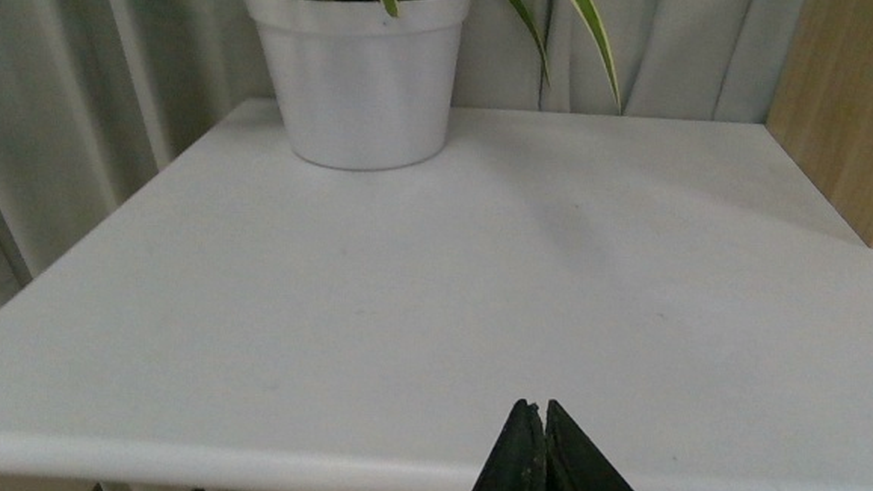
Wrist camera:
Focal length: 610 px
(1) Depth of the potted plant at (x=357, y=15) from the viewer?
[1] 208 millimetres [2] 104 millimetres [3] 419 millimetres [4] 52 millimetres
Solution: [3]
(2) Please say if the potted plant at (x=357, y=15) is on the left or right of the tool.
[1] left [2] right
Solution: [1]
